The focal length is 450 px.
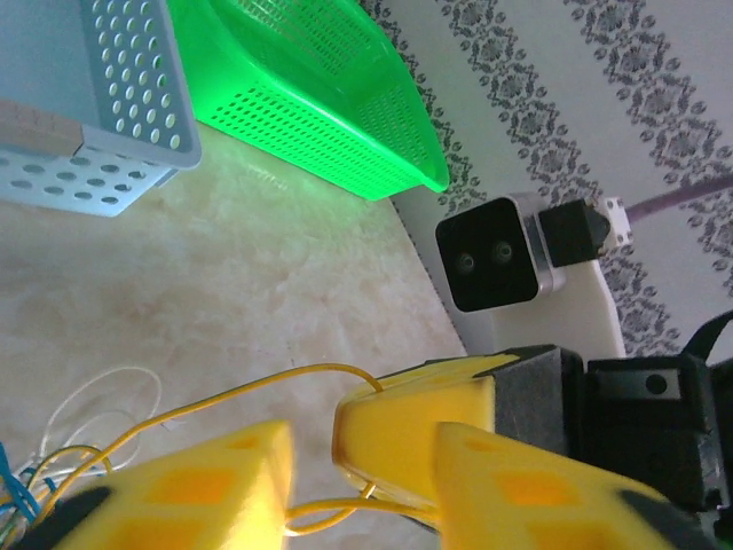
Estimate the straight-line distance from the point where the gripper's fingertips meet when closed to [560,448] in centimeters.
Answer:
7.2

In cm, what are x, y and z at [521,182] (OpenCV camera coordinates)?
(22.9, -13.5, 63.2)

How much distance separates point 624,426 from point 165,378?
0.775ft

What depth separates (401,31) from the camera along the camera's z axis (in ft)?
2.248

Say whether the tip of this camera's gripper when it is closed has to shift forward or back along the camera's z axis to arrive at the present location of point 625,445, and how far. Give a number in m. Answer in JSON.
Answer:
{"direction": "forward", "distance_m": 0.043}

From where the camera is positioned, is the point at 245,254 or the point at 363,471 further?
the point at 245,254

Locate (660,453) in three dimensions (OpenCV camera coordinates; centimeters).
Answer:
(8.8, 5.1, 13.0)

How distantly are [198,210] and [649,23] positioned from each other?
56.5 centimetres

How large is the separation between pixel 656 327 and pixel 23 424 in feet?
2.141

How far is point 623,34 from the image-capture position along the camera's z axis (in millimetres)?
547

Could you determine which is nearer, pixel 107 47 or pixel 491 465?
pixel 491 465

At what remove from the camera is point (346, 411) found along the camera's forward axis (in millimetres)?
115

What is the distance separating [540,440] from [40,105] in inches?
12.82

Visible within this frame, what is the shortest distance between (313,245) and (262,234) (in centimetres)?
6.7

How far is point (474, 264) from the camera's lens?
182 mm

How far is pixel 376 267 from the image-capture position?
527mm

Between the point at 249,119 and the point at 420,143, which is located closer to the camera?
the point at 249,119

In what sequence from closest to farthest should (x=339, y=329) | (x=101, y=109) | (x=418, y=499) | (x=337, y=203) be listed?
1. (x=418, y=499)
2. (x=101, y=109)
3. (x=339, y=329)
4. (x=337, y=203)

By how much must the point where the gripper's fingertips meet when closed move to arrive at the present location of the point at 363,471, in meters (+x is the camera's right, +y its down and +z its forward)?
(0.000, 0.013, 0.016)

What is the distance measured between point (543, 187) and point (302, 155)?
1.164 feet

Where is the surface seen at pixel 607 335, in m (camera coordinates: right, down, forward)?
(0.092, 0.021, 0.165)

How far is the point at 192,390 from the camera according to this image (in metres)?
0.278

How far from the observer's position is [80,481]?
8.32 inches

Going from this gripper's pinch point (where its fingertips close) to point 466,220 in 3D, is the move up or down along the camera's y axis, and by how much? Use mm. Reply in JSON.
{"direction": "up", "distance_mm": 58}

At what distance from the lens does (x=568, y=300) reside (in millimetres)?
173

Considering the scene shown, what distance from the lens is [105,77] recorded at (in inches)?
11.95

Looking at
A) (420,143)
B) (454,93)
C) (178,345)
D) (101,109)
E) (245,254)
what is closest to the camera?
(178,345)
